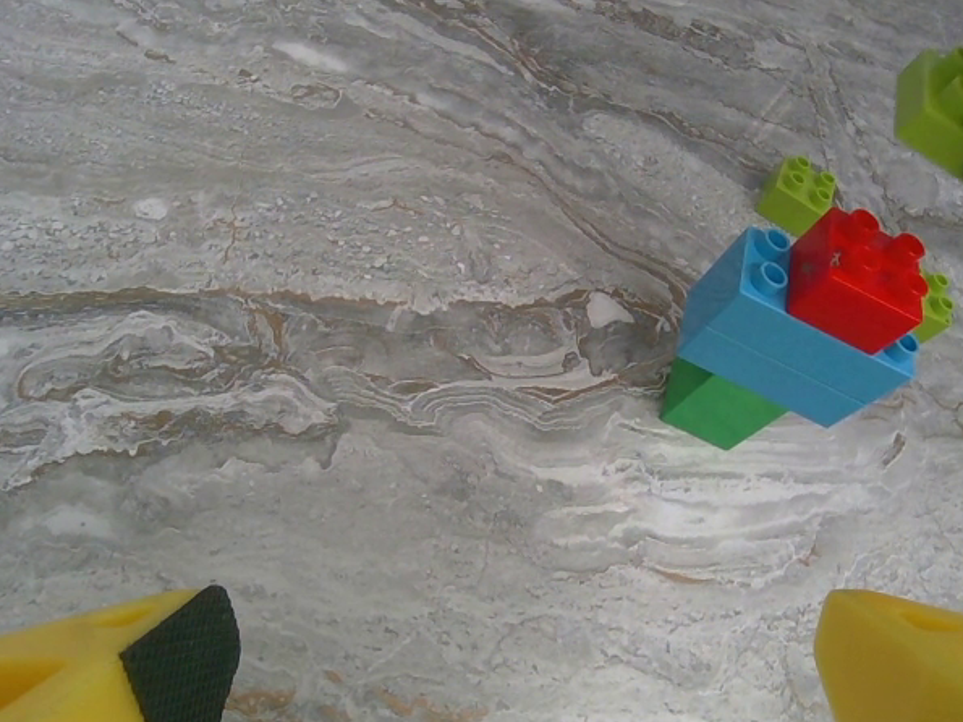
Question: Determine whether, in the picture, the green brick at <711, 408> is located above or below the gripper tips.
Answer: above

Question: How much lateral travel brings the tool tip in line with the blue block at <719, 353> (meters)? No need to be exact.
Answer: 0.07 m to the right

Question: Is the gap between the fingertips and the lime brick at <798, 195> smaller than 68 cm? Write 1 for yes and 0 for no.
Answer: 1

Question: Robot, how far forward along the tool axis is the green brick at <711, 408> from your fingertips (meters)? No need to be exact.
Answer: 0.14 m

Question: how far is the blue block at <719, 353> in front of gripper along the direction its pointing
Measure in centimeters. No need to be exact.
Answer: 13 cm

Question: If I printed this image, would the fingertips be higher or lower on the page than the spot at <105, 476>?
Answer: lower

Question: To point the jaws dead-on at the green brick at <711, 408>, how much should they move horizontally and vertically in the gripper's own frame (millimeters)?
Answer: 71 mm to the right, 39 mm down

